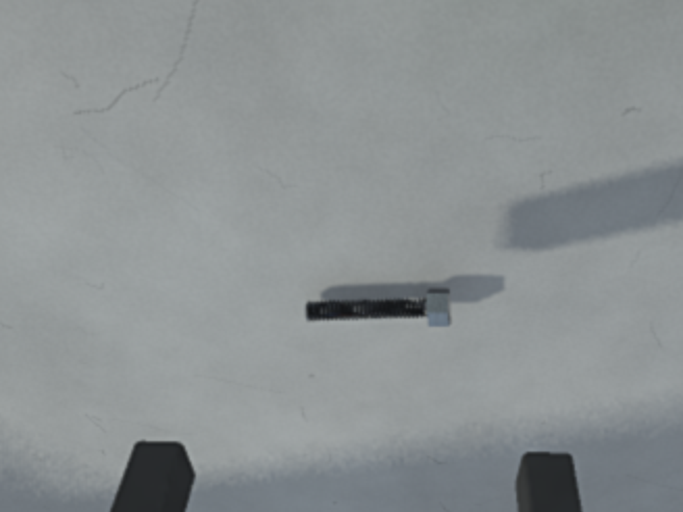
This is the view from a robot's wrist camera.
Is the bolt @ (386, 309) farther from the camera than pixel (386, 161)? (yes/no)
Yes.

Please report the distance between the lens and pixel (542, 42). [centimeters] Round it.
11

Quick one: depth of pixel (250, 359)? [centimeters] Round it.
18

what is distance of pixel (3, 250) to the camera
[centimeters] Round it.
16

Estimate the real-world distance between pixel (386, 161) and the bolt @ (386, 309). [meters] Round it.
0.04

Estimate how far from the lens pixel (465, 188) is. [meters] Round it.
0.13

